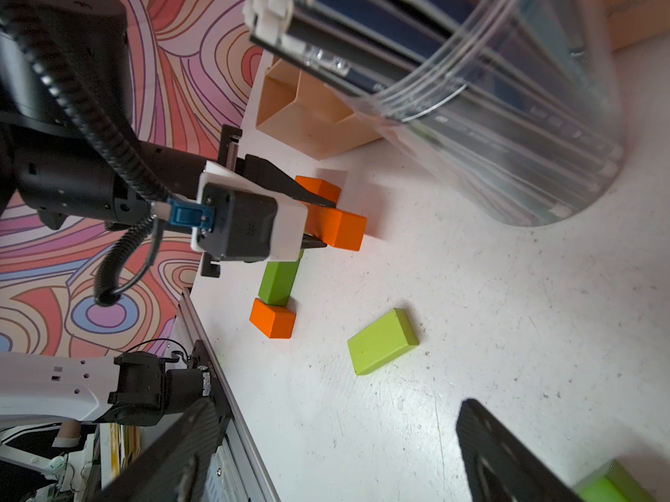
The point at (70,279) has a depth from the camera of 24 inches.
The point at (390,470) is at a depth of 9 inches.
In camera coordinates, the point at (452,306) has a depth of 8 inches.
